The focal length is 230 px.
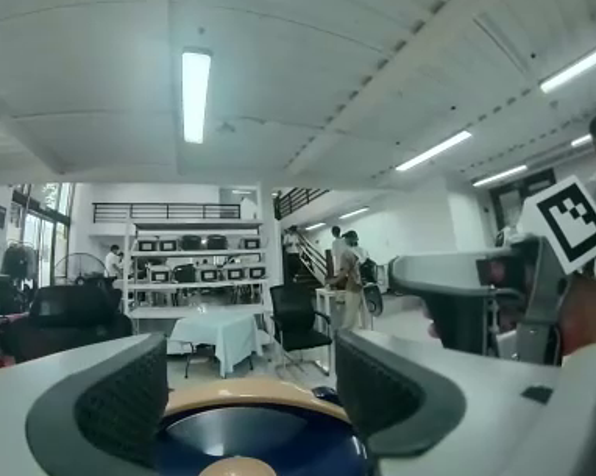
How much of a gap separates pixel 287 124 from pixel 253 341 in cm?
260.3

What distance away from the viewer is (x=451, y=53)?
1.68 m

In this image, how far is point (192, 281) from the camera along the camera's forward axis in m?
2.95

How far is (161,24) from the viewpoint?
3.106ft

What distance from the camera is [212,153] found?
3154mm

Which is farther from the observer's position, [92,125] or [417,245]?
[417,245]

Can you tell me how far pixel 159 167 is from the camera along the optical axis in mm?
3131

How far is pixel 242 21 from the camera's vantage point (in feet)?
4.12

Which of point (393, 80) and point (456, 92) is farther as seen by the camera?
point (456, 92)

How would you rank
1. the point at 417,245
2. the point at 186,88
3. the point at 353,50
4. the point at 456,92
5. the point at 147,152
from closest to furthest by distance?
1. the point at 186,88
2. the point at 353,50
3. the point at 456,92
4. the point at 147,152
5. the point at 417,245

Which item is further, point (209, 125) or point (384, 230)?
point (384, 230)

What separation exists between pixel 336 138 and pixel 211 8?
214.5 cm

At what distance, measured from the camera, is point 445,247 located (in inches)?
181.85

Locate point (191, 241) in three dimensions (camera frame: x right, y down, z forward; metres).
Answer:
(-1.437, 0.054, 2.963)

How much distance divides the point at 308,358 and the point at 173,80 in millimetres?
3328

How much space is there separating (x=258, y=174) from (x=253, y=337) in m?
2.61

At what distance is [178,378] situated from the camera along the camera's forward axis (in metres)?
2.14

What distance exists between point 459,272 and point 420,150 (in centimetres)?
434.1

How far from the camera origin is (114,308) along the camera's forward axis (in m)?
0.82

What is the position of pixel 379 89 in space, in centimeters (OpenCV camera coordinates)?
(85.0, -143.1, 205.8)

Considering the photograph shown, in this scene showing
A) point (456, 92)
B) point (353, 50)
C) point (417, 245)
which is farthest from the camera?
point (417, 245)

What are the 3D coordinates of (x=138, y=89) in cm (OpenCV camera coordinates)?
(-143.7, -138.1, 161.5)

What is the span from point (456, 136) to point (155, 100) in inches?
135.50
